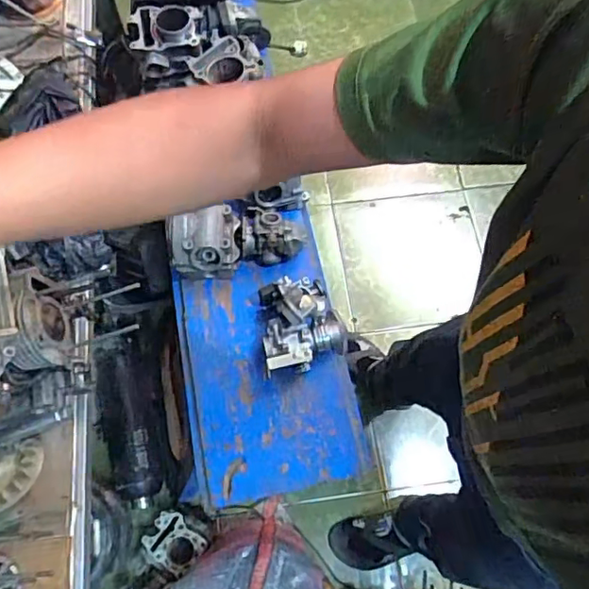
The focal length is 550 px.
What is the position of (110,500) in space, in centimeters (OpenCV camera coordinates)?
(-39.8, 44.7, 120.0)

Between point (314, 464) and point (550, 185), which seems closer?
point (550, 185)

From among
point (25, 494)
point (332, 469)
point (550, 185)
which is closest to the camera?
point (550, 185)

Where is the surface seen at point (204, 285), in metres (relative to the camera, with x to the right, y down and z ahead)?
(-0.159, -0.016, 0.979)

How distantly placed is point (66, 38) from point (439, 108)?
1.06 m

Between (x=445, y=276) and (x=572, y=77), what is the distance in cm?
125.8

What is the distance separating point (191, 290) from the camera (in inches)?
38.62

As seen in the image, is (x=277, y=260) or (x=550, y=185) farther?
(x=277, y=260)

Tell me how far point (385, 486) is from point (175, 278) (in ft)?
2.42

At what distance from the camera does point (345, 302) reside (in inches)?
58.97

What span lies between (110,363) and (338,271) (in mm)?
629

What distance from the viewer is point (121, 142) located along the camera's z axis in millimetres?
323

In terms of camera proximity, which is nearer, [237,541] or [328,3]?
[237,541]

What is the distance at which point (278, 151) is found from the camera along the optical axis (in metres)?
0.37

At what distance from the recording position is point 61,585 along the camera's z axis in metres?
0.81

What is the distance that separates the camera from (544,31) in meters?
0.25

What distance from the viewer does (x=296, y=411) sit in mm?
912

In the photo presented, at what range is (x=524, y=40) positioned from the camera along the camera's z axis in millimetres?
264

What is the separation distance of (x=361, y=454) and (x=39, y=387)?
0.50 metres

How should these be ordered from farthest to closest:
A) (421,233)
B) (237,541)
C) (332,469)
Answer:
(421,233)
(237,541)
(332,469)

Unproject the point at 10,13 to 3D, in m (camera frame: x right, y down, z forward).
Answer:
(-0.552, -0.546, 1.077)

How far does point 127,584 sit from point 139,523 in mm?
128

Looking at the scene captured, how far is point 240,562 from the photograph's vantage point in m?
1.10
